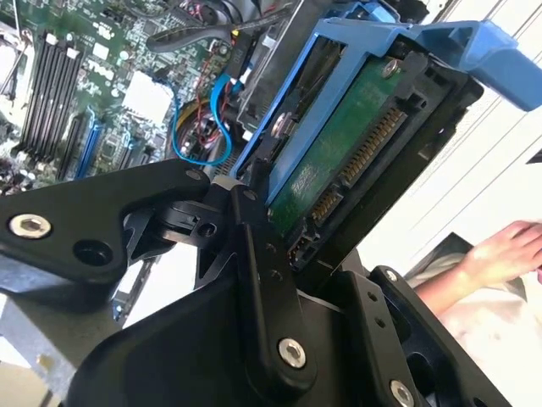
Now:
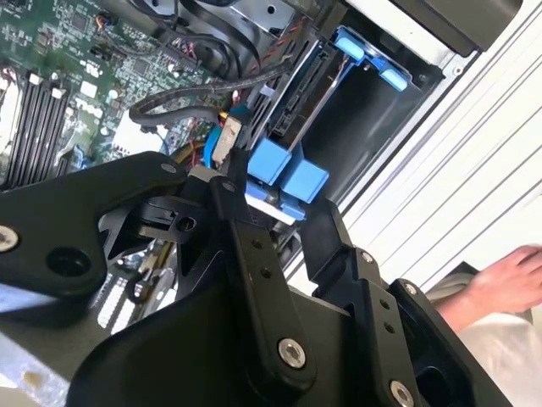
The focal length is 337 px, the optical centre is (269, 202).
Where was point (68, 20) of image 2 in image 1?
out of view
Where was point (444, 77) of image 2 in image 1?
[428, 12]
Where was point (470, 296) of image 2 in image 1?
[464, 270]
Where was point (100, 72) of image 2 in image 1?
[112, 34]
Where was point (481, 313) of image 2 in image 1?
[475, 286]
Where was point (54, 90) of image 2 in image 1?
[69, 50]
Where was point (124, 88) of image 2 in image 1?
[134, 50]
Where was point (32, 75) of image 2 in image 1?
[49, 35]
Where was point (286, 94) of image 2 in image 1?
[286, 37]
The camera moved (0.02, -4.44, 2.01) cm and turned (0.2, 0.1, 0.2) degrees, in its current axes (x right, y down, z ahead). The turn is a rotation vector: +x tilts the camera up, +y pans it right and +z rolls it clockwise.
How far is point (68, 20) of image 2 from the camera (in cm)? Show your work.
Same point in image 1: out of view, so can't triangulate
Estimated depth ≈ 29.4 cm
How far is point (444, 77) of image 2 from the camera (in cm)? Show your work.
Same point in image 1: (428, 12)
Lens distortion: small
Without the rotation = (428, 12) rotated by (-0.2, -0.1, -0.2) degrees = (426, 13)
Parallax in y = 13 - 77 = -64 px
Pixels from centre = 13 - 202 = -189 px
Depth = (focal length × move down - pixels from centre × move ahead) / parallax = (337 × (-4.44) - (-189) × 2.01) / (-64) = (-1496.28 - (-379.89)) / (-64) = -1116.39 / (-64) = 17.4 cm
